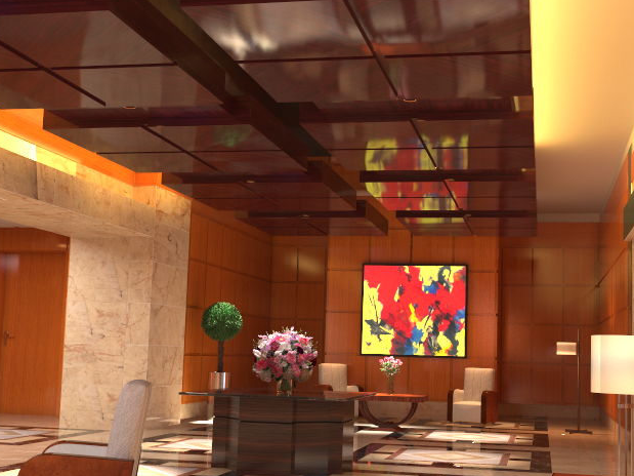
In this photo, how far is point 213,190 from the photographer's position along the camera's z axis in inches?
485

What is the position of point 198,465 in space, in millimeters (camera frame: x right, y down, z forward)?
(-1184, 2267, 9085)

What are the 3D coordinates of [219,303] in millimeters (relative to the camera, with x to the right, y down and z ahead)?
(-1618, 1088, 15235)

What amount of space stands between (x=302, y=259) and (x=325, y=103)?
38.5 feet

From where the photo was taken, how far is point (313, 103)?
8.57 metres

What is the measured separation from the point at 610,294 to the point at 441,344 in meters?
3.41

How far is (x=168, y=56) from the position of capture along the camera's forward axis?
22.4ft

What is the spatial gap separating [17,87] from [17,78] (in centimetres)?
28

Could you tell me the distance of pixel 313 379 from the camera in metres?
19.4

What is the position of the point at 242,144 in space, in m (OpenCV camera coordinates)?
(-0.77, -0.97, 9.51)

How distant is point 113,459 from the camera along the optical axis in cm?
468

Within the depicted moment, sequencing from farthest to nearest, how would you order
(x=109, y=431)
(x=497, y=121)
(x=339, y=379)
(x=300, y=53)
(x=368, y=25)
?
(x=339, y=379)
(x=109, y=431)
(x=497, y=121)
(x=300, y=53)
(x=368, y=25)

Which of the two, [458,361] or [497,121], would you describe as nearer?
[497,121]

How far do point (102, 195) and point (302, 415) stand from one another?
4640 mm

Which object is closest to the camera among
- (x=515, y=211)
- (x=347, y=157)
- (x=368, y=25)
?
(x=368, y=25)

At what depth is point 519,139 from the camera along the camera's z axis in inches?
347

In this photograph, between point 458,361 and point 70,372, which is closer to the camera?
point 70,372

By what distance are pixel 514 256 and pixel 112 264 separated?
350 inches

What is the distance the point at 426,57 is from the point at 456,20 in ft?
2.52

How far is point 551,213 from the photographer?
736 inches

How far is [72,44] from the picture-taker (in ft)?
21.7

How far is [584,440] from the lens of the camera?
508 inches

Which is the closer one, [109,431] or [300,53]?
[300,53]
